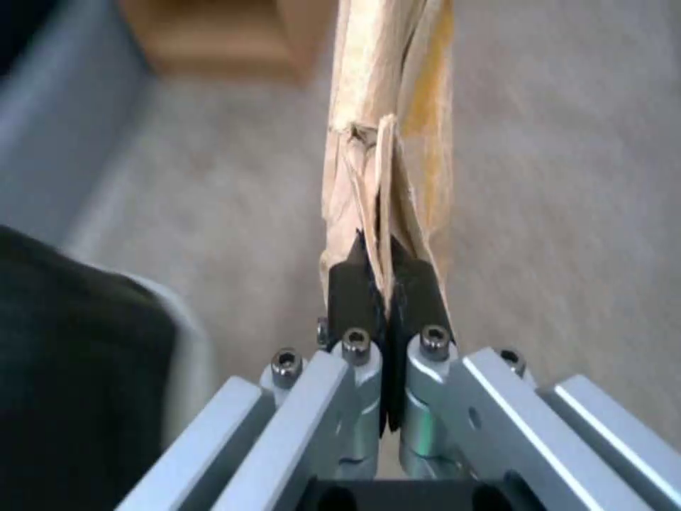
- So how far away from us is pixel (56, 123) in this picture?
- 64.2 cm.
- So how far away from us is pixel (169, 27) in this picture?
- 83.3 cm.
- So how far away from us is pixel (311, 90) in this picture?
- 75.2 cm.
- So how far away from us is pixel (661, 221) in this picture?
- 50.3 cm.
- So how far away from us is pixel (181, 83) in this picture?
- 84.4 cm.
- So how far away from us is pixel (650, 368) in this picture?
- 43.0 cm.
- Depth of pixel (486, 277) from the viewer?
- 51.4 cm.
